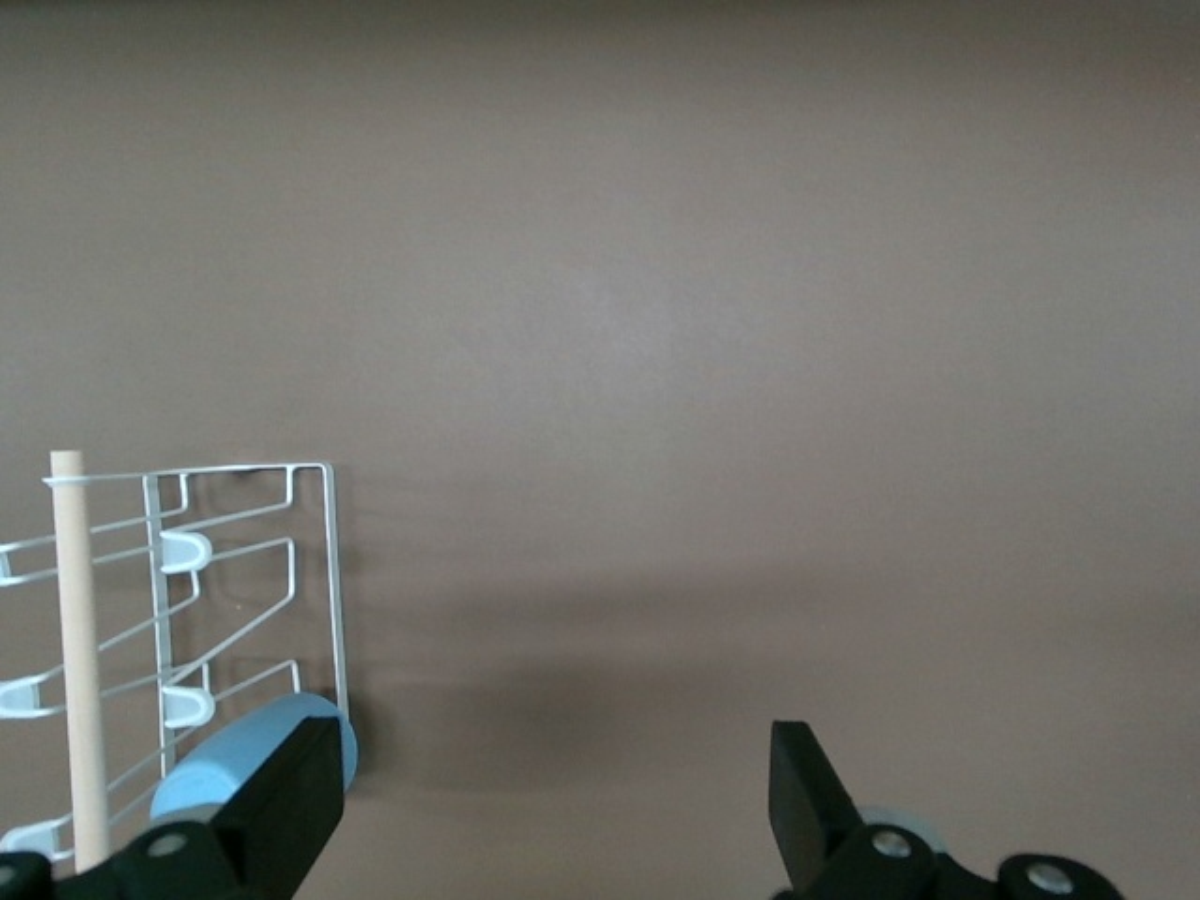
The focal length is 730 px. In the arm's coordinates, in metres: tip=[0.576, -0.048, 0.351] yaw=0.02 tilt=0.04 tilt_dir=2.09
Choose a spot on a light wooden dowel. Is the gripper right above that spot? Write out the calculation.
Light wooden dowel: pixel (72, 539)
Spot straight below the gripper: (602, 520)
Gap right in the picture ≈ -0.249 m
Gap up in the picture ≈ 0.020 m (as if seen from straight overhead; perspective puts the point's pixel below the landing spot)
Picture right, in the arm's axes = (cos(yaw), sin(yaw)) = (cos(0.02), sin(0.02)) = (1.000, 0.020)
Picture up, in the arm's axes = (-sin(yaw), cos(yaw)) = (-0.020, 1.000)
Move = gap right × picture right + gap up × picture up = -0.249 × (1.000, 0.020) + 0.020 × (-0.020, 1.000) = (-0.249, 0.015) m
Target = tip + move = (0.576, -0.048) + (-0.249, 0.015) = (0.327, -0.033) m
Distance to move = √((-0.249)² + 0.015²) = 0.249 m
Lined up (within 0.02 m)? 0.249 ≥ 0.02, so no
